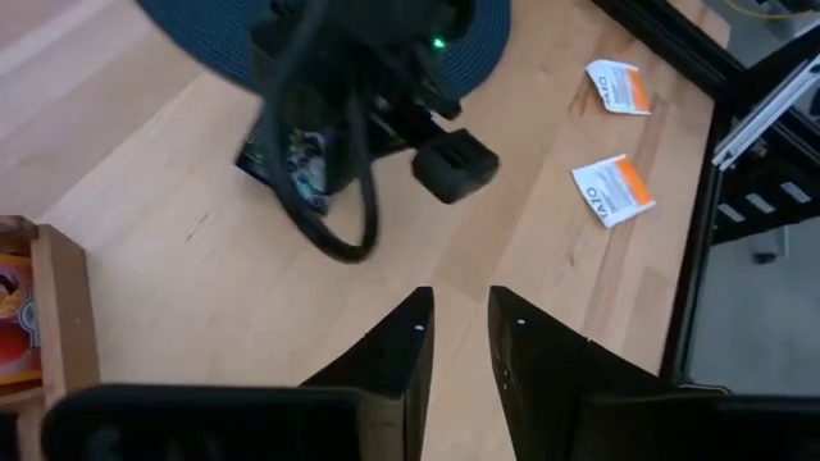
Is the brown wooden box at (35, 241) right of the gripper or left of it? left
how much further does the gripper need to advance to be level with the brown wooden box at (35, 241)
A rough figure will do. 10 centimeters
